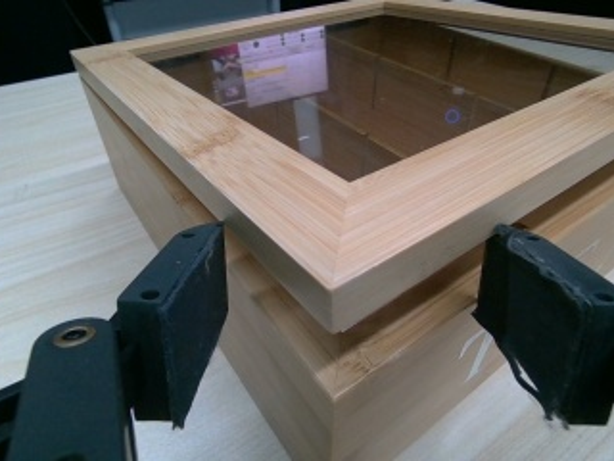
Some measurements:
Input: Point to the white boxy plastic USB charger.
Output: I don't see the white boxy plastic USB charger anywhere in the frame.
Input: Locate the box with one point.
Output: <411, 181>
